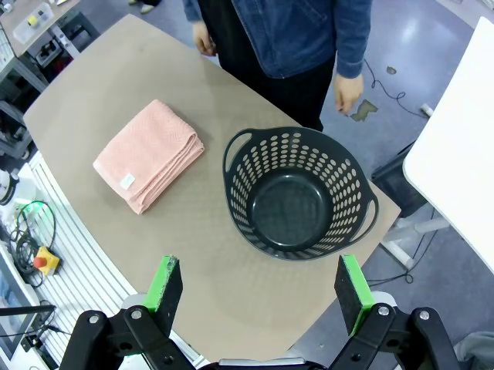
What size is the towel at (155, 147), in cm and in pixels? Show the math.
Physical size ≈ 24.3 cm
Edges: (113, 190), (182, 120)
Size in the image = √((182 - 113)² + (190 - 120)²) = 98 px
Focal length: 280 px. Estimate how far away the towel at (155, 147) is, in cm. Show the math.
Distance from the camera = focal length · physical size / size in the image = 280 · 24.3 / 98 = 69.4 cm
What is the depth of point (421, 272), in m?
1.407
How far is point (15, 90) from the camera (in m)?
1.501
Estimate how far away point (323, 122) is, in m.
1.688
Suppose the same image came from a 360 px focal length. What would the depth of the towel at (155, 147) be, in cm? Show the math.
Distance from the camera = focal length · physical size / size in the image = 360 · 24.3 / 98 = 89.3 cm
